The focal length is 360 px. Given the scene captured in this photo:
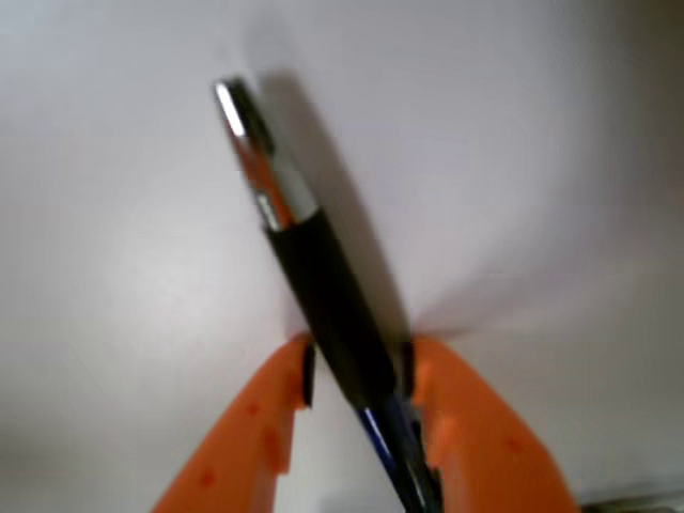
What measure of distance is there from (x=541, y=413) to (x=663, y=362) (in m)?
0.031

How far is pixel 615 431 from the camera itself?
0.100 meters

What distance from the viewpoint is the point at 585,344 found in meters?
0.086

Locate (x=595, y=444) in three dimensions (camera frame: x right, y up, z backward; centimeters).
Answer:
(6.8, -5.1, -10.2)

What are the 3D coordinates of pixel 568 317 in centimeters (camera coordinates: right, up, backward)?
(4.8, -1.2, -8.2)

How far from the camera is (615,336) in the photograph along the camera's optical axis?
0.277ft

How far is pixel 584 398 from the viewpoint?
0.094 metres

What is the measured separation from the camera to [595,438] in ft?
0.332

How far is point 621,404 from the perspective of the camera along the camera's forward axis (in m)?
0.095

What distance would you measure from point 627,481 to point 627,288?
8.0cm

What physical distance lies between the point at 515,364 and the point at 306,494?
74 millimetres

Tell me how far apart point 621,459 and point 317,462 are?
0.294ft

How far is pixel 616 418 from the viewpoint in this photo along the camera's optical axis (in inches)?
3.85

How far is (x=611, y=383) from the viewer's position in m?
0.092

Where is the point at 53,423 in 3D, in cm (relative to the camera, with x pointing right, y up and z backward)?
(-7.7, -4.1, -9.3)

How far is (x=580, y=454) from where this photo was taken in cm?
10.5
